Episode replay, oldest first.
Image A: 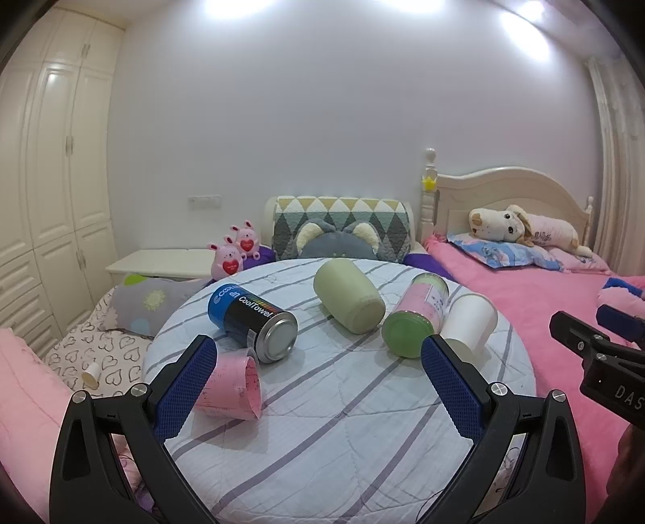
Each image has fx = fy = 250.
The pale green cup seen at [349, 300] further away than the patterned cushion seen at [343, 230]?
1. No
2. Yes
1
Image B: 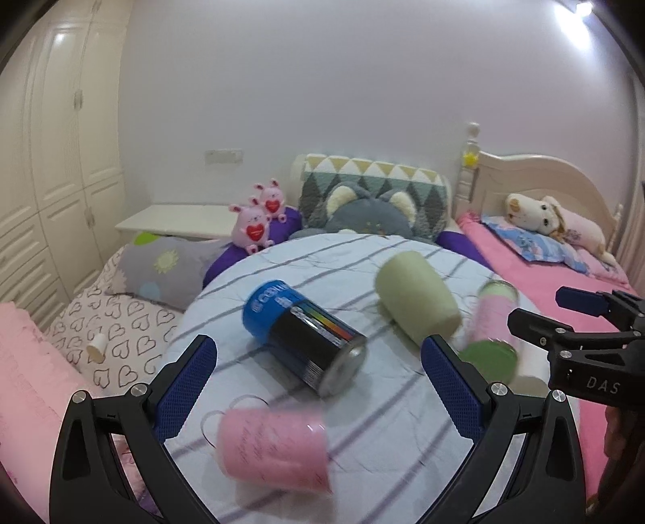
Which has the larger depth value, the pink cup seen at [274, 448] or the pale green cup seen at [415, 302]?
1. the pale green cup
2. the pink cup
1
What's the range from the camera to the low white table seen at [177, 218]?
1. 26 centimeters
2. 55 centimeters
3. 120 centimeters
3
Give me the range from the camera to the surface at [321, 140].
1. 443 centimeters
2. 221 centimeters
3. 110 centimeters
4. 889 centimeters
3
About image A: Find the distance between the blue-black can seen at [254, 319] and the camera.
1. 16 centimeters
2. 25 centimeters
2
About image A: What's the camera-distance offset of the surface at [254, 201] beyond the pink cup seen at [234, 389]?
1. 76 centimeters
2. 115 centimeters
2
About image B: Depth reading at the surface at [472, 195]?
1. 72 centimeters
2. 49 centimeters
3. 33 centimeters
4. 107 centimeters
4
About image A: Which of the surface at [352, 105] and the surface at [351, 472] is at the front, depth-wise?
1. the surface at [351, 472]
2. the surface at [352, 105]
1
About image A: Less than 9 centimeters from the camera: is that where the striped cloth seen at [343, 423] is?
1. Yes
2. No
2
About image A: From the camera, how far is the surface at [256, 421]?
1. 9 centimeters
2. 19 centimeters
2
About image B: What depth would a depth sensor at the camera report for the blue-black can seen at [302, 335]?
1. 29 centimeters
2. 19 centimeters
2
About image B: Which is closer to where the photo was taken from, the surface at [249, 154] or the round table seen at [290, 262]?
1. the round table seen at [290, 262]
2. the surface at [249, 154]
1
